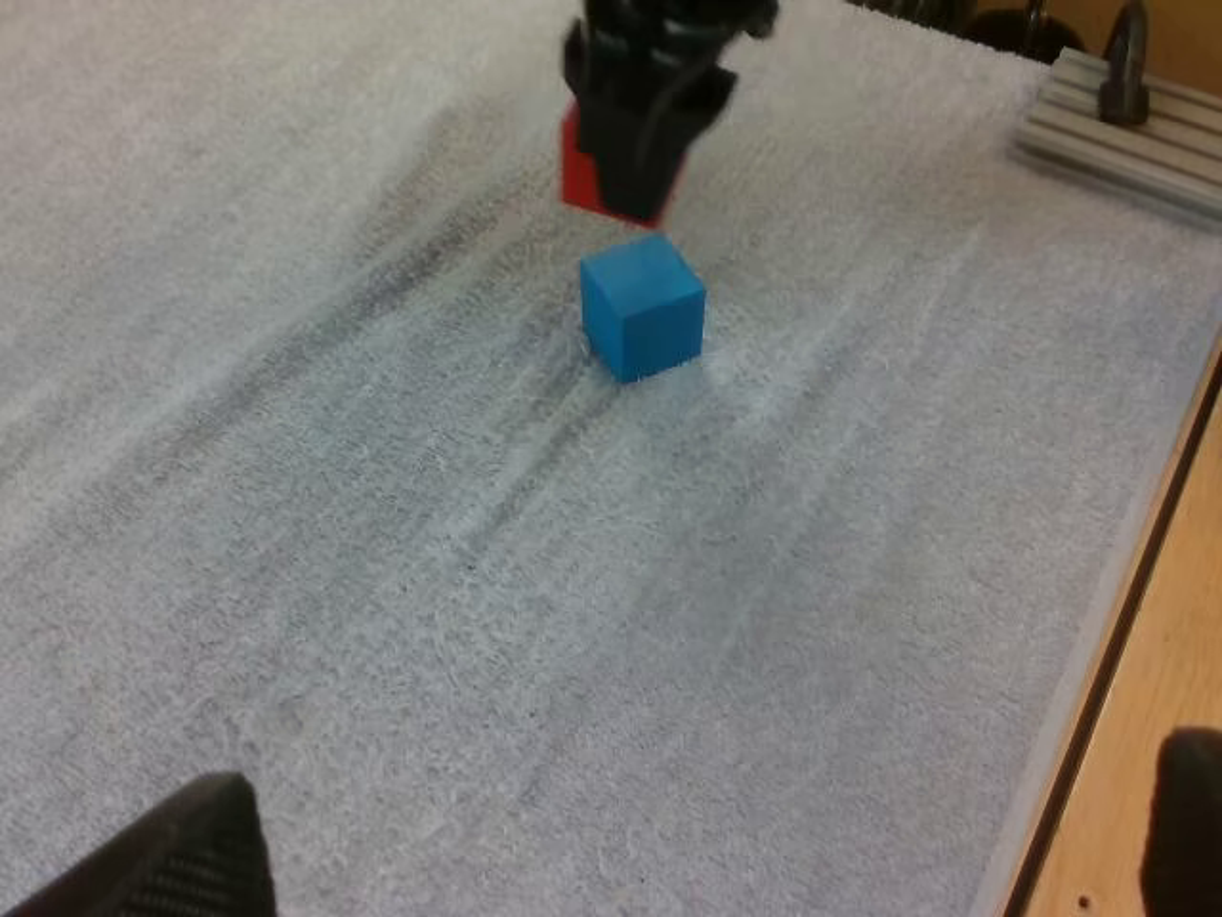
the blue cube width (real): 5.3cm
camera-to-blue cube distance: 43.7cm
